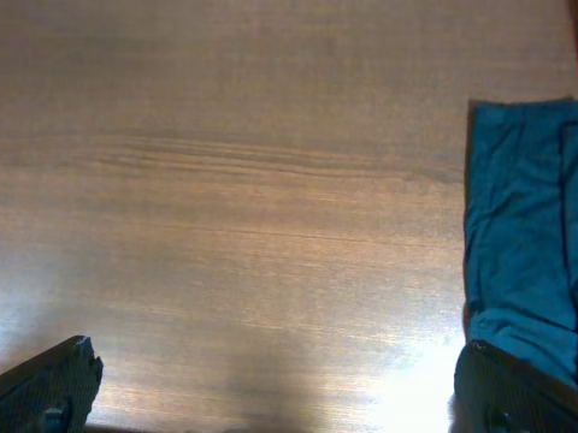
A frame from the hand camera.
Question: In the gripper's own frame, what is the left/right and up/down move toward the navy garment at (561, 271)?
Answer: Go 29.8 cm to the right and 15.1 cm down.

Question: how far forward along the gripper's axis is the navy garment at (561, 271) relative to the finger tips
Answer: About 27.6 cm, forward only.

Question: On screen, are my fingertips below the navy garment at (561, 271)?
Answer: Yes.

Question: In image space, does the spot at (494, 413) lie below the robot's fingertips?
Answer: Yes.

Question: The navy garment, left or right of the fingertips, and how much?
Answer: Approximately 29.8 cm to the right.

